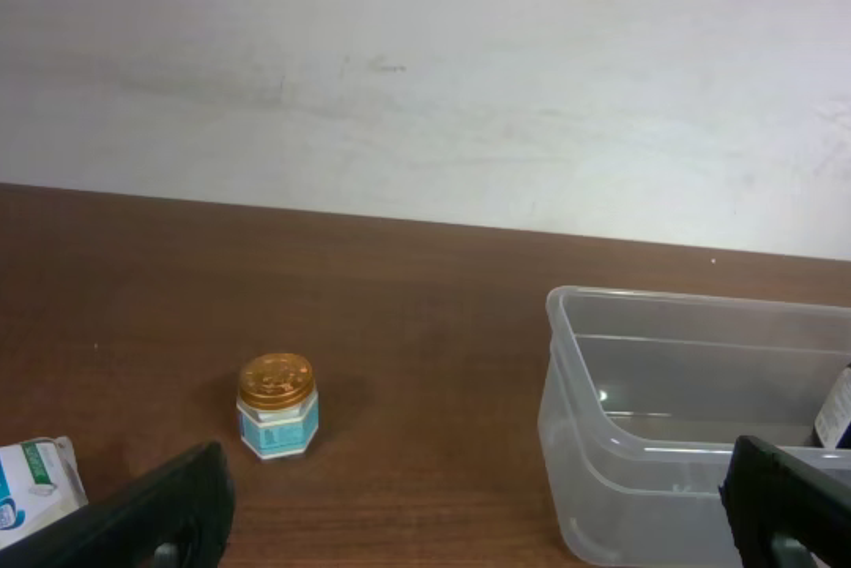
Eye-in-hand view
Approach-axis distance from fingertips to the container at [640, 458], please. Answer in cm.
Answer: approx. 8.9 centimetres
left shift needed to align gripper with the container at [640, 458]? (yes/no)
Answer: no
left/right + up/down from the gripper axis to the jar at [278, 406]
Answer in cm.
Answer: 11.1 centimetres left, then 10.7 centimetres down
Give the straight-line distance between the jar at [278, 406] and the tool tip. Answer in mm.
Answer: approx. 213 millimetres
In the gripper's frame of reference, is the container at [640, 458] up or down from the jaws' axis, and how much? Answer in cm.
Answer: 8.7 centimetres down
